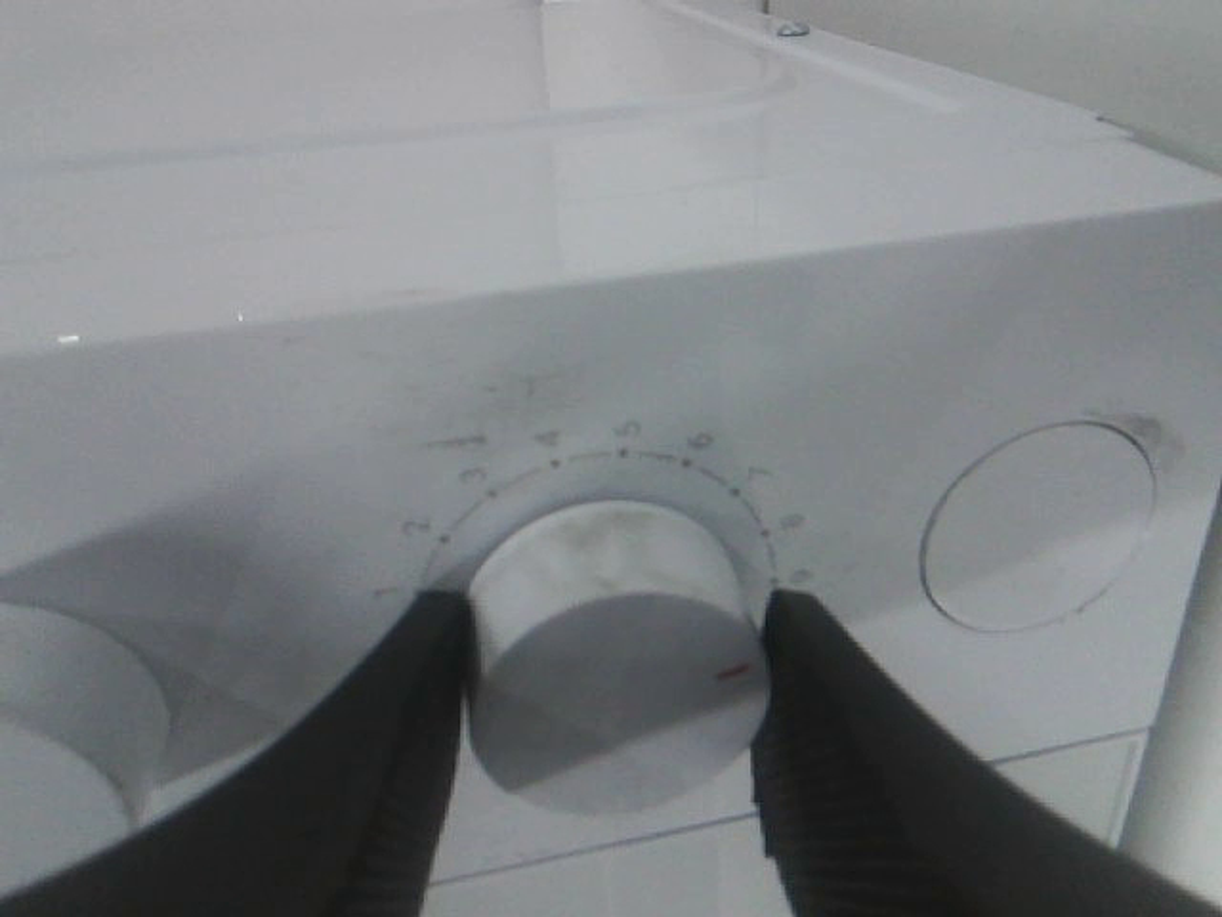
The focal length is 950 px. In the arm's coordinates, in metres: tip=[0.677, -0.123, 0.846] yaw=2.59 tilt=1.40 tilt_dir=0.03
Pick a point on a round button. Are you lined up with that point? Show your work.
Round button: pixel (1041, 526)
Where the gripper would land if lowered straight down: (613, 673)
Error right in the image ~ -0.008 m, ignoring height (the point only appears right of the landing spot because of the viewpoint)
Error up in the image ~ 0.002 m
Image right, in the arm's axes = (cos(yaw), sin(yaw)) = (cos(2.59), sin(2.59)) = (-0.852, 0.524)
Image up, in the arm's axes = (-sin(yaw), cos(yaw)) = (-0.524, -0.852)
Move = error right * image right + error up * image up = -0.008 * (-0.852, 0.524) + 0.002 * (-0.524, -0.852) = (0.006, -0.006) m
Goal = tip + move = (0.677, -0.123) + (0.006, -0.006) = (0.683, -0.129) m
Length of the move = sqrt(0.006**2 + (-0.006)**2) = 0.008 m
Lined up (within 0.02 m)? 0.008 < 0.02, so yes
